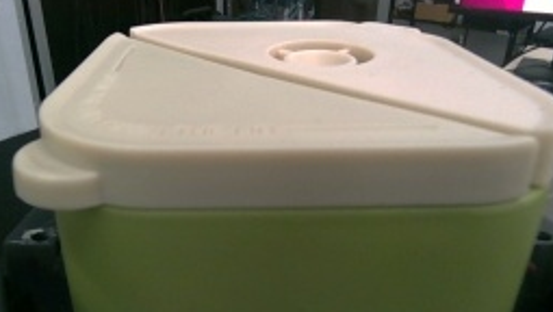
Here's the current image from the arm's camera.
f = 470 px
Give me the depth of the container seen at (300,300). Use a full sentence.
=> Along the camera's viewing axis, the container seen at (300,300) is 0.060m out.
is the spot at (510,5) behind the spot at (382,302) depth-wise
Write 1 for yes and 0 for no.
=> 1
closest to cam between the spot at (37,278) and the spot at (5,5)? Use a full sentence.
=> Of the spot at (5,5) and the spot at (37,278), the one nearer the lens is the spot at (37,278).
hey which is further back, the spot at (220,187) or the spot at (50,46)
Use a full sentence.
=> Between the spot at (220,187) and the spot at (50,46), the object deeper in the scene is the spot at (50,46).
